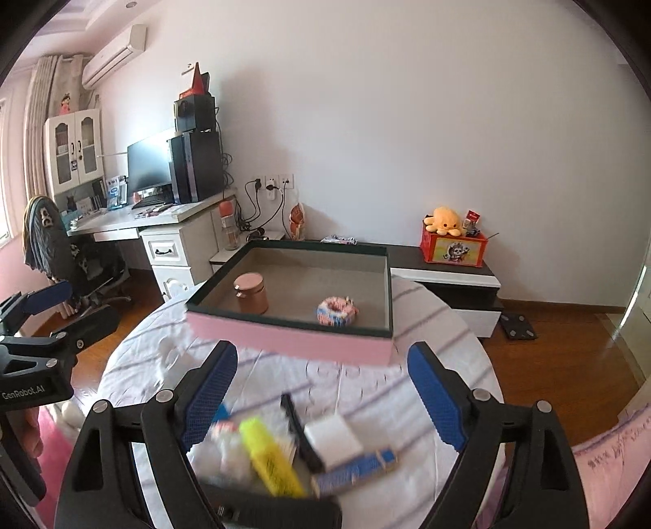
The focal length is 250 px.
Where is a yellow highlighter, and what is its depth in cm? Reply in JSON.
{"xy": [271, 458], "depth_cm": 15.9}
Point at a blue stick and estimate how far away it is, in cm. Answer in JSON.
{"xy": [354, 468], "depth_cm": 17.2}
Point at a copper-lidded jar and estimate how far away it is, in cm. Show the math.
Position in the image: (251, 294)
Endpoints: (236, 297), (265, 291)
Span in the image = √((265 − 236)² + (297 − 291)²) = 30 px
True span ≈ 4.5 cm
Distance = focal length × true span ÷ span in the image = 250 × 4.5 ÷ 30 = 37.5 cm
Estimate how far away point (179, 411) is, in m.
0.061
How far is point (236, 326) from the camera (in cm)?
30.9
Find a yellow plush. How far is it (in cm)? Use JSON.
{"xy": [445, 220], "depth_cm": 109.1}
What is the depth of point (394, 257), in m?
1.250
